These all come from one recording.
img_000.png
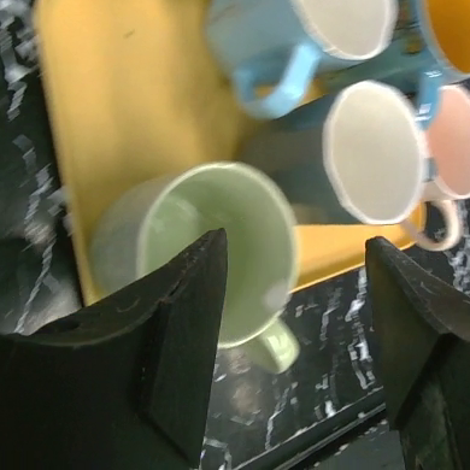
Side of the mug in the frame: right.
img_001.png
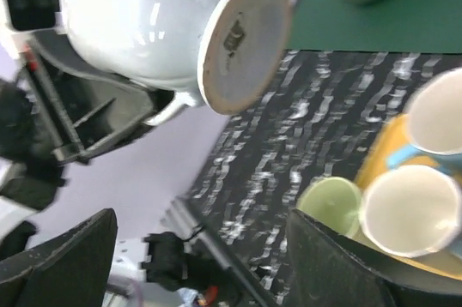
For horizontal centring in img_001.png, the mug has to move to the left.
